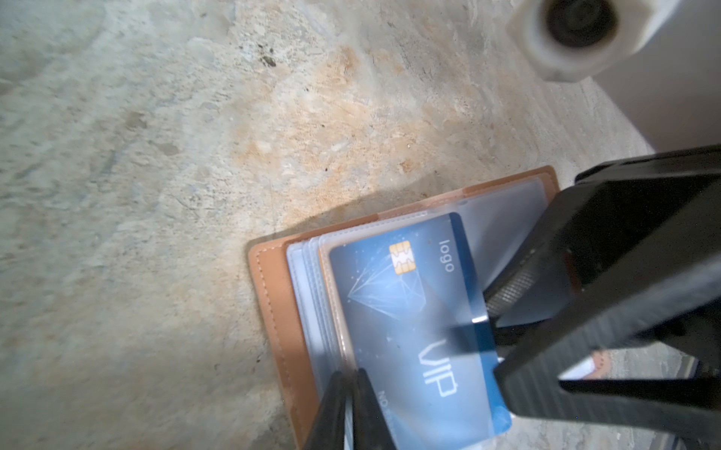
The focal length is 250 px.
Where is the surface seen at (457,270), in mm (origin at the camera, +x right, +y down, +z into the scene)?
(43, 12, 98)

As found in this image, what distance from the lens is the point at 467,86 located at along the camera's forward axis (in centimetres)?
18.1

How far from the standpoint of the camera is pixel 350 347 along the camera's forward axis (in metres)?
0.095

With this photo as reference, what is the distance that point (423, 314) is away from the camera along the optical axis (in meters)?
0.097

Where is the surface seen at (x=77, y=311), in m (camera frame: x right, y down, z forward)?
(-0.081, 0.020, 0.075)

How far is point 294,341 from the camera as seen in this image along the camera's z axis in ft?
0.311

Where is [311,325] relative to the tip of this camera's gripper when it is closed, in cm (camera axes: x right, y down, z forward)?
(-1.3, -2.1, 0.1)

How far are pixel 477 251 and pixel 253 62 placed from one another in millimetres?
128

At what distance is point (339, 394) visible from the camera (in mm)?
80

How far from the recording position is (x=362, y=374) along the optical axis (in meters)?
0.089

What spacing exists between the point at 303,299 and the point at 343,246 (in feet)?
0.077

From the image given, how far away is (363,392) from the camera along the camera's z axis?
0.080 metres

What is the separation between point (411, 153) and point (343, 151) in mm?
44

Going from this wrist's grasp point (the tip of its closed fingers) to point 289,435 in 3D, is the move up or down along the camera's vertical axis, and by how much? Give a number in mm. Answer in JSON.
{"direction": "down", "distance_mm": 17}

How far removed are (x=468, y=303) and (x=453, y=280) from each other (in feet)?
0.033

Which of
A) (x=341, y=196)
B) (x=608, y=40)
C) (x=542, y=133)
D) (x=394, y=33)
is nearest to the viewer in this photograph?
(x=608, y=40)

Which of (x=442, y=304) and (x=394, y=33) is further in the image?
(x=394, y=33)

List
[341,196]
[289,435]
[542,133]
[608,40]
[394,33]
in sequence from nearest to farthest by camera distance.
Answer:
[608,40] < [289,435] < [341,196] < [394,33] < [542,133]

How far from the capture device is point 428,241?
0.319 feet

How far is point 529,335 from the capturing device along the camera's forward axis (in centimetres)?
7.6

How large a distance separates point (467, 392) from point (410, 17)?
0.676ft

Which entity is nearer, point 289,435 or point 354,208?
point 289,435

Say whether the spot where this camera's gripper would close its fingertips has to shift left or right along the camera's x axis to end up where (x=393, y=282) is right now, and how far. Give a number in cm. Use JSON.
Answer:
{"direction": "right", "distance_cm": 1.8}

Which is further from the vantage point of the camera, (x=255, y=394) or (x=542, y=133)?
(x=542, y=133)

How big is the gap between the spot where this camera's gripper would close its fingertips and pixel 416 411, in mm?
30

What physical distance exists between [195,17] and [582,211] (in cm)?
17.3

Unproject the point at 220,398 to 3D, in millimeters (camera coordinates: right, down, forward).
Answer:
(-44, 51, 87)
